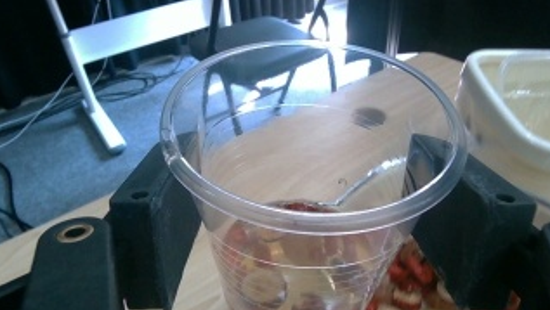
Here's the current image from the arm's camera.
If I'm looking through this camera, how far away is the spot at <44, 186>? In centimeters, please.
About 139.3 cm.

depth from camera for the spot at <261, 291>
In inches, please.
About 3.4 in.

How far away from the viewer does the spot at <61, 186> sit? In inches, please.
About 54.6 in.

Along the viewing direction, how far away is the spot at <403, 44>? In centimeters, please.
About 161.9 cm.

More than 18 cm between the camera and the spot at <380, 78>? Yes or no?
No.

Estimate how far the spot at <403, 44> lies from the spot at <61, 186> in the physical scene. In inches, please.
About 58.7 in.

